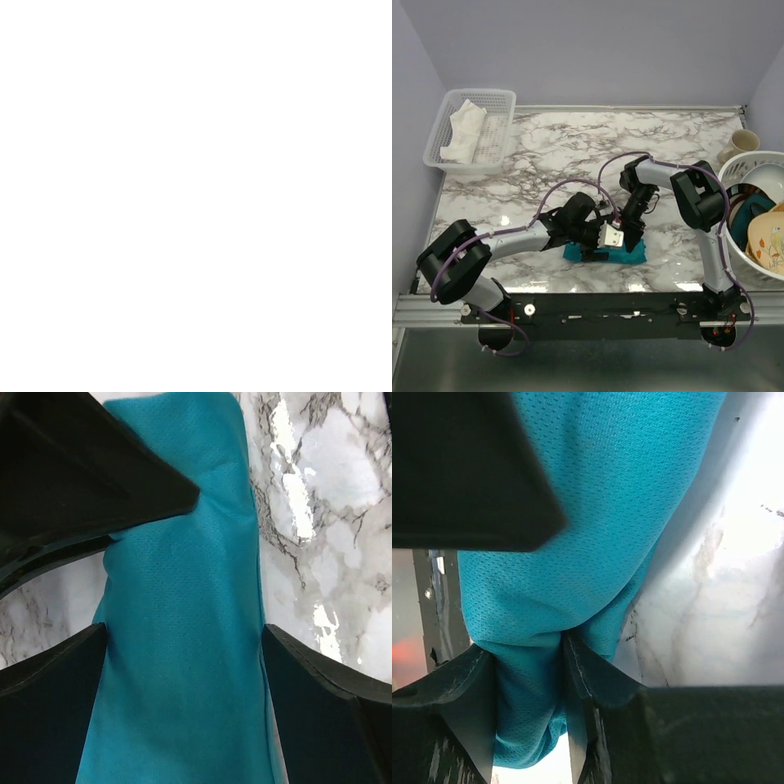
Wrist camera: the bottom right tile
distance, fingertips to the t-shirt at column 592, row 514: 8 cm
